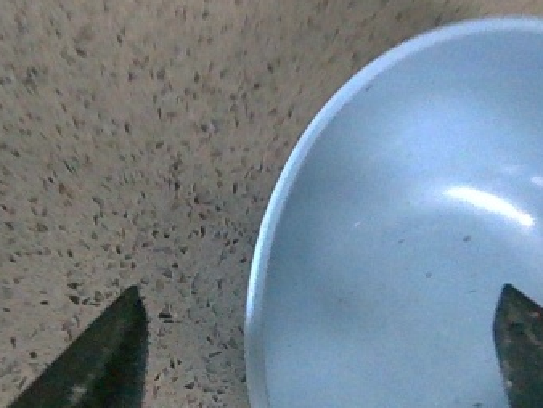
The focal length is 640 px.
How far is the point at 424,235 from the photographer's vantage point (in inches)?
6.79

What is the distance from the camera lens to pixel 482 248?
17.4 cm

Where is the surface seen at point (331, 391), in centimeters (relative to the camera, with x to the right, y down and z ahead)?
(1.4, 4.5, 15.7)

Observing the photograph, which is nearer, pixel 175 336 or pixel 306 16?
pixel 175 336

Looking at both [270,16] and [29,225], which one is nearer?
[29,225]

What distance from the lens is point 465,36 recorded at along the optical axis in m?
0.129

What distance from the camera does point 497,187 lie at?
174 mm

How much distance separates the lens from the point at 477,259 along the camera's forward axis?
0.174 metres

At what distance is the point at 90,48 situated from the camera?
0.563ft

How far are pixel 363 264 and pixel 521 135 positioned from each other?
0.052 metres

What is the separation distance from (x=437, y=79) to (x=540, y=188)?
2.12 inches

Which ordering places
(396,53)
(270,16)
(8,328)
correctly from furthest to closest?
(270,16), (8,328), (396,53)

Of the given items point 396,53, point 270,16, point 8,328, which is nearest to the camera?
point 396,53

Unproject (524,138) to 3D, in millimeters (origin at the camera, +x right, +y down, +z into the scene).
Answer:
(65, -17, 166)

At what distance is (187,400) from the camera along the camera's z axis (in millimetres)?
158

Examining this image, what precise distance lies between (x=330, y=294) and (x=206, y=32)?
0.266 feet

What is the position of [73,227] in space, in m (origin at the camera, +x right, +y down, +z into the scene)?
(-0.050, 0.006, 0.160)

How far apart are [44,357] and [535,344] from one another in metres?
0.112

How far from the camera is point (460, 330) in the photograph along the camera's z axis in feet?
0.559

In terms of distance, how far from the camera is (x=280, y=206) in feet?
0.375

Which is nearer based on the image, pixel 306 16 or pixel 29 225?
pixel 29 225

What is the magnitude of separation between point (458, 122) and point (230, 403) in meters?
0.089

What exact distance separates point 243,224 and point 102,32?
6.5cm
